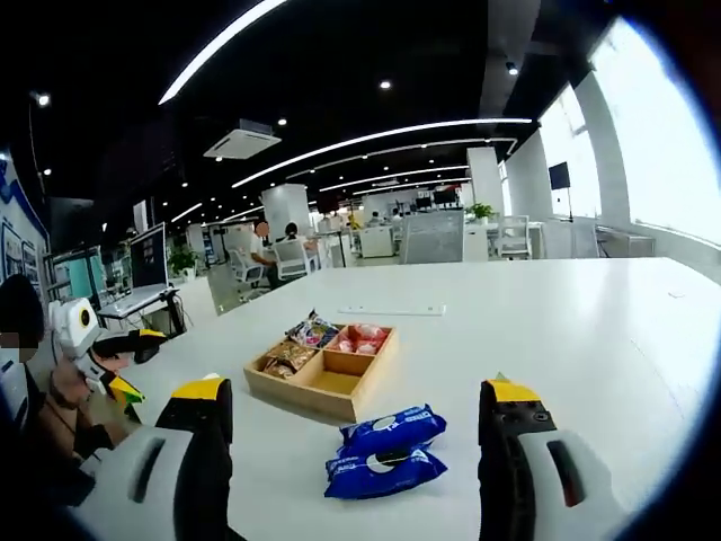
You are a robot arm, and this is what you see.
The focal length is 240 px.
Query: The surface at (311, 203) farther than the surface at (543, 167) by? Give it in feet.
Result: ~8.6 ft
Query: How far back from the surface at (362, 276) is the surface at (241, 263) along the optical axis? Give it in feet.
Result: ~8.2 ft
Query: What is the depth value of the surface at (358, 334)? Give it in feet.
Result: ~1.4 ft
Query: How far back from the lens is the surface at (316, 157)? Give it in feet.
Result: ~16.3 ft
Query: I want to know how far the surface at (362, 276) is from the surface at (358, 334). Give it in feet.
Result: ~2.1 ft
